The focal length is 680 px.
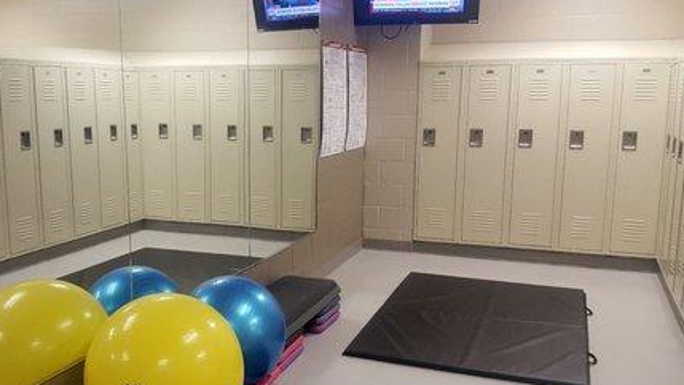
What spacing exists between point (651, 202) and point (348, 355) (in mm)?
3165

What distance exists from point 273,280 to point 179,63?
162 cm

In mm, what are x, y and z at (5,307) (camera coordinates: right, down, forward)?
(-1162, 396, 2250)

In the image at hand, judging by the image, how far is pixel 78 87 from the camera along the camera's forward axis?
10.6 ft

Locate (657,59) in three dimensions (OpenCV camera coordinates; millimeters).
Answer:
(2411, -1011, 5434)

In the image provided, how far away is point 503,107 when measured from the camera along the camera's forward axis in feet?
19.1

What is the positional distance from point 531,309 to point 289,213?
6.05 feet

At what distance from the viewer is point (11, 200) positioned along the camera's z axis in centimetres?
280

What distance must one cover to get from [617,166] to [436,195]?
1467 mm

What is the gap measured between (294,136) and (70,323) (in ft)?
9.81

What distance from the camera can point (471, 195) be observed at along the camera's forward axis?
599cm

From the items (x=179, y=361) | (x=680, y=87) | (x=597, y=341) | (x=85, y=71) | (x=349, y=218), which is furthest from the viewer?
(x=349, y=218)

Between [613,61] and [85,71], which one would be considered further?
[613,61]

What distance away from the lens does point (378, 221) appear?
6.29 meters

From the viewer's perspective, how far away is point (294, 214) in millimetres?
5125

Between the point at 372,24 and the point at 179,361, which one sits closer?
the point at 179,361

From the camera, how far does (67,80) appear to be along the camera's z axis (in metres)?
3.16

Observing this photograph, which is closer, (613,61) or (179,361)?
(179,361)

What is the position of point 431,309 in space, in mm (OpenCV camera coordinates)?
(587, 771, 4517)

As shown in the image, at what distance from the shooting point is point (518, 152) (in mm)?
5835

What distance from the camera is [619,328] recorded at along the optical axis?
4312 millimetres

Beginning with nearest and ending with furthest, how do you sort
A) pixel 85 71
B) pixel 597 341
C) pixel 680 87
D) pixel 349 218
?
pixel 85 71, pixel 597 341, pixel 680 87, pixel 349 218

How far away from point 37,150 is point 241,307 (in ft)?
3.88
